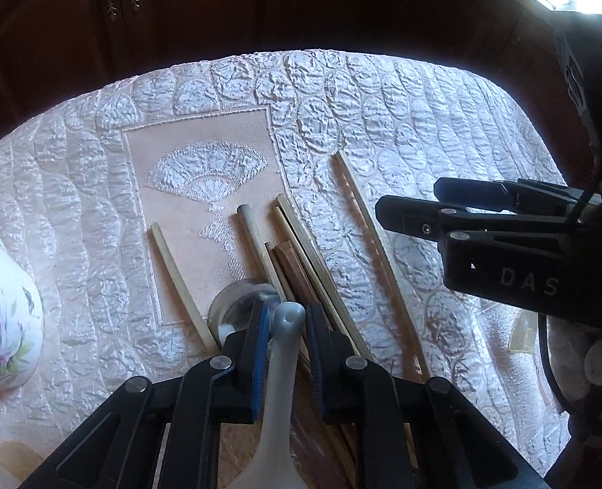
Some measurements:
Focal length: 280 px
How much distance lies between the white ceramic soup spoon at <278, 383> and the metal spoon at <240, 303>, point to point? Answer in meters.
0.050m
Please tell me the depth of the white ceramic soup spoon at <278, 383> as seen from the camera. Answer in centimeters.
11.0cm
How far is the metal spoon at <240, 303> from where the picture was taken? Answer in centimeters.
14.4cm
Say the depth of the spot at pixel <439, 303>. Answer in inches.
6.5in
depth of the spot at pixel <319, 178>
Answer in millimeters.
188mm
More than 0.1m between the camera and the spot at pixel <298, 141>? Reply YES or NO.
YES
